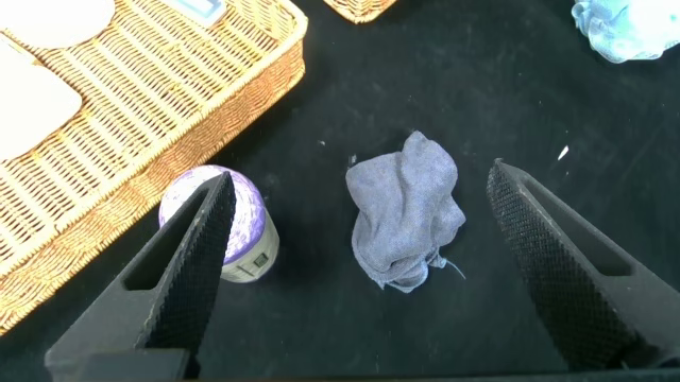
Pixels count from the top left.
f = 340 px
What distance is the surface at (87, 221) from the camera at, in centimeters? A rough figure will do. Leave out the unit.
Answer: 25
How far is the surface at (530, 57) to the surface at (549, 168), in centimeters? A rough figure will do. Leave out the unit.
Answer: 14
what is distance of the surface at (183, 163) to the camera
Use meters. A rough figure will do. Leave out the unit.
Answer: 0.30
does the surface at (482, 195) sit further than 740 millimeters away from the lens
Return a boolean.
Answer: false
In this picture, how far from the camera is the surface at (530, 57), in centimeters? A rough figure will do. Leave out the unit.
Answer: 41
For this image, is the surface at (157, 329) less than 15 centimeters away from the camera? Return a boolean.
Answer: true
